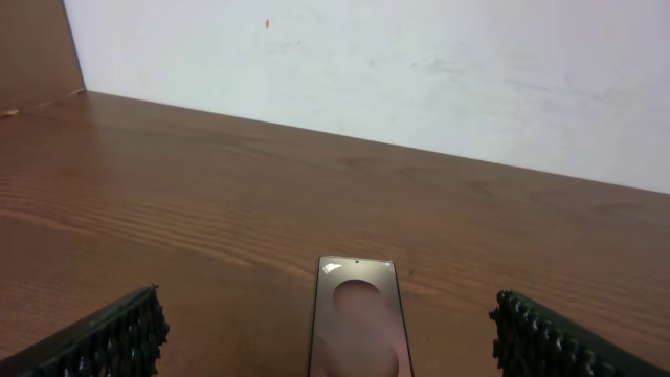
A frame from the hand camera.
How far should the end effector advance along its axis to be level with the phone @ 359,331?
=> 13.0 centimeters
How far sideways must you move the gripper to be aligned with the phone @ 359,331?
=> right by 1.9 centimeters
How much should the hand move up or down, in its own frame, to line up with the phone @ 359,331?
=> down by 15.7 centimeters
